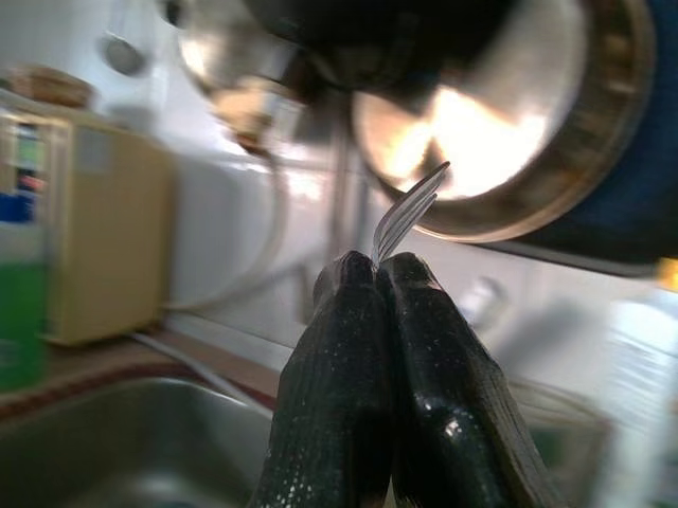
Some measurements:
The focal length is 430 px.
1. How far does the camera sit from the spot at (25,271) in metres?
0.422 m.
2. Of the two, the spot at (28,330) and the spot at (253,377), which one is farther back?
The spot at (253,377).
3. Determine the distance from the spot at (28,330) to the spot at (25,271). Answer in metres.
0.063 m.
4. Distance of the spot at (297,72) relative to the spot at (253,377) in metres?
0.373 m.
